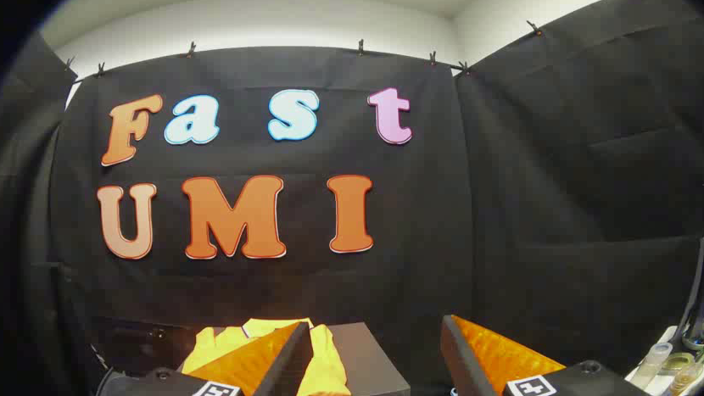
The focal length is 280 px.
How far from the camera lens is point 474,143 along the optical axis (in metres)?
1.171

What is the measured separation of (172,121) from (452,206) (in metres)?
1.273

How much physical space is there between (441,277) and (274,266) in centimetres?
68.3

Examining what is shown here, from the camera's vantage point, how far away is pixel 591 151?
646 millimetres

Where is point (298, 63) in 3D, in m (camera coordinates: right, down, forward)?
(-0.262, -0.719, 1.139)

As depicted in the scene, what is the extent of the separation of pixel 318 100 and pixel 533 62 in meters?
0.938

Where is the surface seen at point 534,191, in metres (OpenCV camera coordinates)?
(0.668, -0.038, 0.866)

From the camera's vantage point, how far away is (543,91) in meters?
0.814

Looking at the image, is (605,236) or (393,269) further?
(393,269)

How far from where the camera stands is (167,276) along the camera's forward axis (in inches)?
33.39

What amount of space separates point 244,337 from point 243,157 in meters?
0.734

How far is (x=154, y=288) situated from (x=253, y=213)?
0.551 m

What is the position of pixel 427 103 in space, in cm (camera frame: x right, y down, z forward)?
(35.1, -52.5, 122.2)

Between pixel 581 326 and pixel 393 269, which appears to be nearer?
pixel 581 326

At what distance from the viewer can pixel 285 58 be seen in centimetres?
113.3

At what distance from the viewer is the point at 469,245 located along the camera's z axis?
113.5 centimetres

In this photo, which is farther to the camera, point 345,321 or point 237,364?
point 345,321

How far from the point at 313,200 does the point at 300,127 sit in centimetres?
34.1

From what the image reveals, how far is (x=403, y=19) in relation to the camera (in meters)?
1.480

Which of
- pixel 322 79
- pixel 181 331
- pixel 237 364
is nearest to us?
pixel 237 364

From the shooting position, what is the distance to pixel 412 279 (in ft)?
3.499

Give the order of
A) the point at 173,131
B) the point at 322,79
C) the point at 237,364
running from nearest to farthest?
the point at 237,364 → the point at 173,131 → the point at 322,79

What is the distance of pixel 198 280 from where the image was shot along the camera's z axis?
87.6 cm
